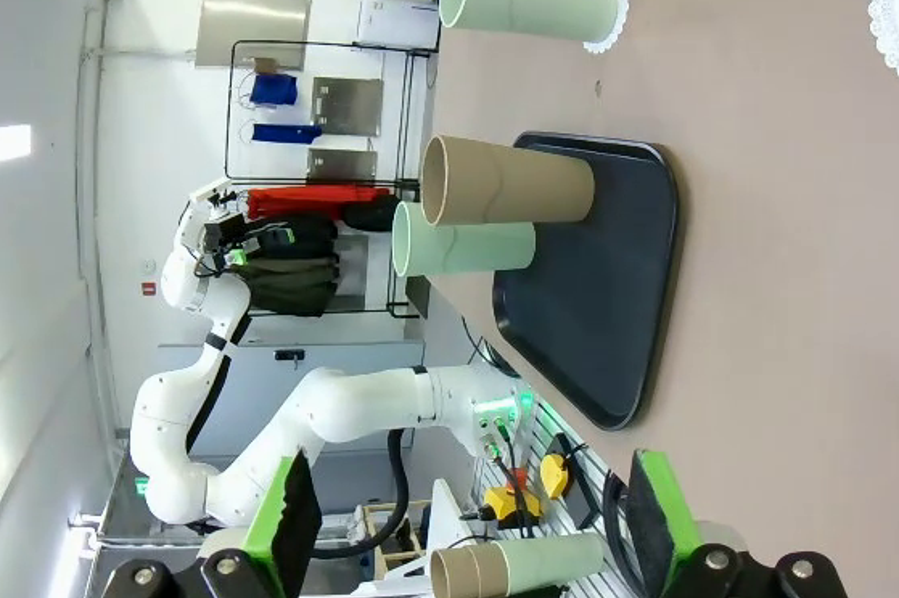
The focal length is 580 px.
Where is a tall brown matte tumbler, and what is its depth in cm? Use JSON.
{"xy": [476, 184], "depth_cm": 50.7}
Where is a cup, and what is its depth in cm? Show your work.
Position in the image: (426, 249)
Edges: (393, 239), (534, 239)
Apparent size = 534 − 393 = 141 px
Physical size ≈ 16.9 cm
Depth = focal length × physical size / apparent size = 580 × 16.9 / 141 = 69.5 cm
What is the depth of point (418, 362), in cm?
442.9
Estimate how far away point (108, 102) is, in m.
3.542
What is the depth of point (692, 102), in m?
0.416
